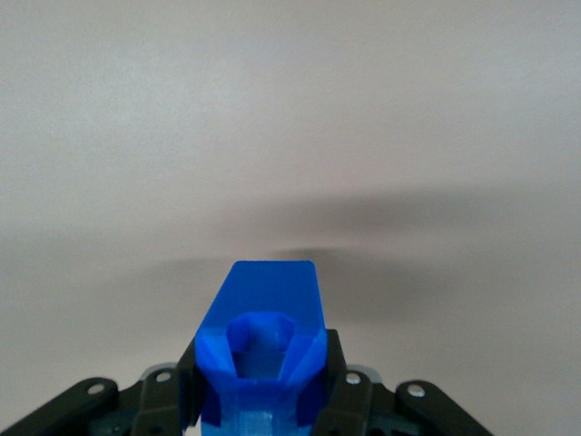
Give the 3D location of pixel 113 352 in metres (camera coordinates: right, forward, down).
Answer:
(-0.153, 0.292, 0.113)

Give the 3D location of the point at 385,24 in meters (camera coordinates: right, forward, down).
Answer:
(0.065, 0.249, -0.139)

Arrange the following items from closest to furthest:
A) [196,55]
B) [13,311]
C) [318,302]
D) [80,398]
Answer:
[80,398], [318,302], [196,55], [13,311]

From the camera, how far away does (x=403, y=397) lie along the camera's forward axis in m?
0.101

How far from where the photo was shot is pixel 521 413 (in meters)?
0.311

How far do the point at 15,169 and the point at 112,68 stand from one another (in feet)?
0.351

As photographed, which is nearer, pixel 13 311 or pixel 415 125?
pixel 415 125

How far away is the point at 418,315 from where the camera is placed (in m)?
0.291

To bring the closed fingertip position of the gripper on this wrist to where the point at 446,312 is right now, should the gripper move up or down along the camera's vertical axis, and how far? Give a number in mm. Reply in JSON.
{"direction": "down", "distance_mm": 25}

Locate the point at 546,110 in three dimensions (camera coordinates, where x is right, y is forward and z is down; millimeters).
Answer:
(190, 262, -82)

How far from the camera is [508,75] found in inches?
10.10

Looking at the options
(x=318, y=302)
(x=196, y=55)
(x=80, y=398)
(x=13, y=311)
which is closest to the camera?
(x=80, y=398)

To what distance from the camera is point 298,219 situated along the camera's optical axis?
0.899ft

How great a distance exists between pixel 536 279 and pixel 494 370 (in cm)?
8.7

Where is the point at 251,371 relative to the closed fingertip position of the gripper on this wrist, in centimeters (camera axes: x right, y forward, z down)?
(-0.5, -3.6, -0.1)

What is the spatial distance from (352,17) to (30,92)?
239 millimetres

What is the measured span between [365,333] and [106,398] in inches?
9.08

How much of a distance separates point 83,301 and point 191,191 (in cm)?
12.9

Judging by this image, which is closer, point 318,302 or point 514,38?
point 318,302

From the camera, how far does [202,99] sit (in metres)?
0.256

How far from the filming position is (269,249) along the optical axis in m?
0.278

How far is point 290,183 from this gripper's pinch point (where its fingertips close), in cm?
13.9

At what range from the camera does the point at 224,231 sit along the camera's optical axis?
27.4cm

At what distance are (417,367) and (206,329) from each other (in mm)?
241

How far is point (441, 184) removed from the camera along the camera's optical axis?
0.271 metres

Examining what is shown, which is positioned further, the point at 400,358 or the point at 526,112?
the point at 400,358

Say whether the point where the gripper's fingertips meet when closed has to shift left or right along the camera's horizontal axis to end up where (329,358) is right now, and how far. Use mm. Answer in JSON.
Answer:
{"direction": "right", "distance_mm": 22}
